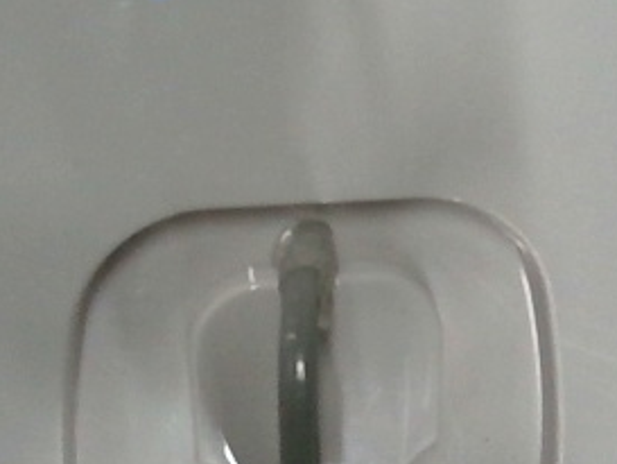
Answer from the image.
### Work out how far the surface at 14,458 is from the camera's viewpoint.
26.7cm, roughly.

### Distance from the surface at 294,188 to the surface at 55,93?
Somewhere around 7.5cm.

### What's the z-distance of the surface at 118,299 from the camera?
The depth is 26.2cm.

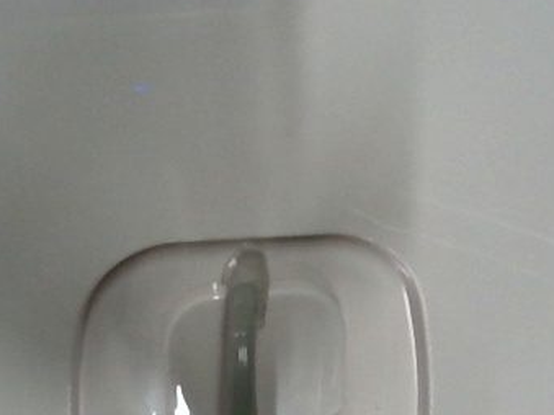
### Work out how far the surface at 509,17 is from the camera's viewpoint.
16.8cm, roughly.

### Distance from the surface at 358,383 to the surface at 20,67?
Somewhere around 12.6cm.

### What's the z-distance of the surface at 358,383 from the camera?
The depth is 18.6cm.

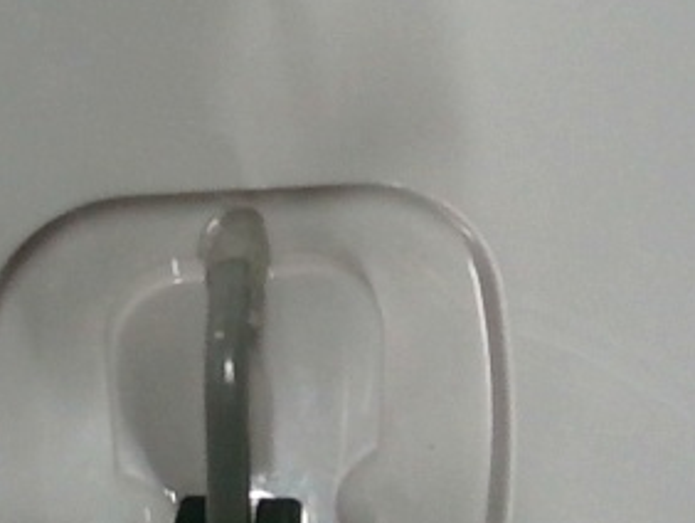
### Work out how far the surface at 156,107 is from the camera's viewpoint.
15.3cm, roughly.

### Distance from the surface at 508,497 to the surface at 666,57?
Somewhere around 8.5cm.

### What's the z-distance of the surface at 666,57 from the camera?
The depth is 17.1cm.

